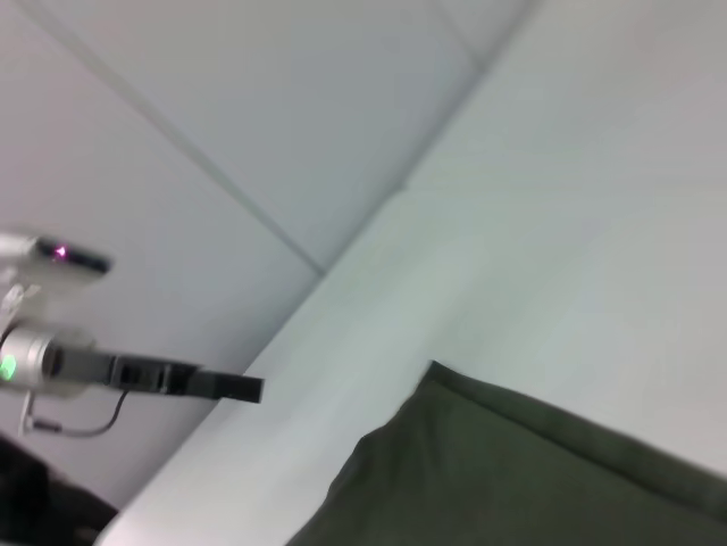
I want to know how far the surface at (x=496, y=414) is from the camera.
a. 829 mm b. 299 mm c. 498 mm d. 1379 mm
c.
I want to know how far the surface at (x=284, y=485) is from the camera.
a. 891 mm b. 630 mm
b.
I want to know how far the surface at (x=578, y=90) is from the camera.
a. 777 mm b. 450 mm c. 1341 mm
a.
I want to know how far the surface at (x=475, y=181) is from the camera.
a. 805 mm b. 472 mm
a.
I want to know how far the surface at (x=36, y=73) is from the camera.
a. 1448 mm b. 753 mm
b.
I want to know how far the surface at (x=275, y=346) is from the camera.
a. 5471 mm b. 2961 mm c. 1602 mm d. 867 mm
d.
